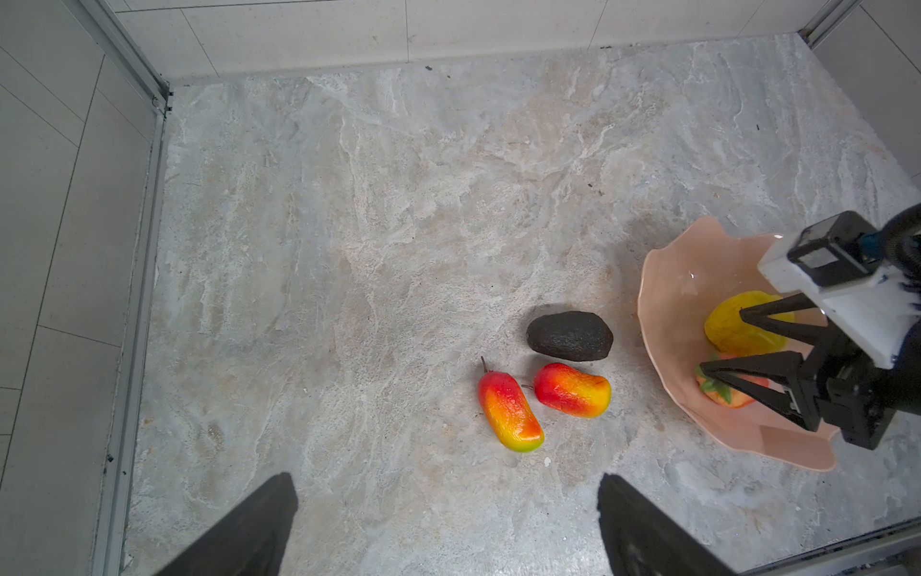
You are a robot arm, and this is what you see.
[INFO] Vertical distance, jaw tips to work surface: 262 millimeters
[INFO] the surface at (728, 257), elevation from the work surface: 17 millimeters
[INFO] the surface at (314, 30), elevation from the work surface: 43 millimeters
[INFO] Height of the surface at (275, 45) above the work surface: 28 millimeters
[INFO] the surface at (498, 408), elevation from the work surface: 34 millimeters
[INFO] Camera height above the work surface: 368 millimeters
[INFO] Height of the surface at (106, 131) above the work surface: 33 millimeters
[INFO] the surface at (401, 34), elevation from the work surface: 32 millimeters
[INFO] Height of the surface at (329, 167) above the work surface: 0 millimeters
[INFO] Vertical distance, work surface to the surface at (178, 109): 0 millimeters
